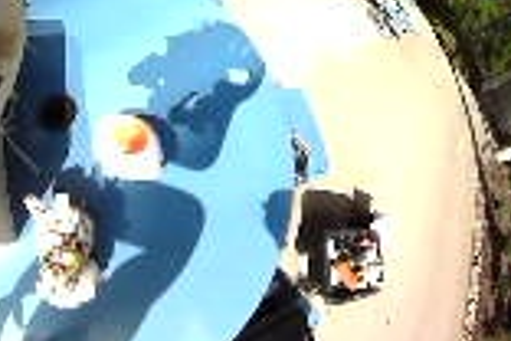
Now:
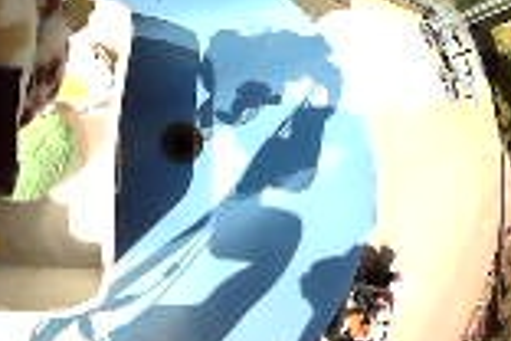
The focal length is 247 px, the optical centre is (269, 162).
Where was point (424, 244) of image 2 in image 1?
[398, 179]
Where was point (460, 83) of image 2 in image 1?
[393, 21]
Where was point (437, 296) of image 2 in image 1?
[429, 226]
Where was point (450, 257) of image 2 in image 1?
[429, 185]
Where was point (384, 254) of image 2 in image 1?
[360, 198]
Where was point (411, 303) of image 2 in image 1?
[403, 239]
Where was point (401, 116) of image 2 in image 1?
[337, 64]
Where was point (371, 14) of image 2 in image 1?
out of view
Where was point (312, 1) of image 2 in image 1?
out of view
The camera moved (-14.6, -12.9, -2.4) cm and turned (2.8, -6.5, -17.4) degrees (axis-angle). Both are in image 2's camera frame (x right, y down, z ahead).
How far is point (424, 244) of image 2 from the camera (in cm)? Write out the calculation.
In image 1: (398, 179)
Lens distortion: too large to triangulate
Depth by eye ≈ 230.3 cm
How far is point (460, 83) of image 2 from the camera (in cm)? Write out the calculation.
In image 1: (393, 21)
Lens distortion: too large to triangulate
Depth by eye ≈ 386.0 cm
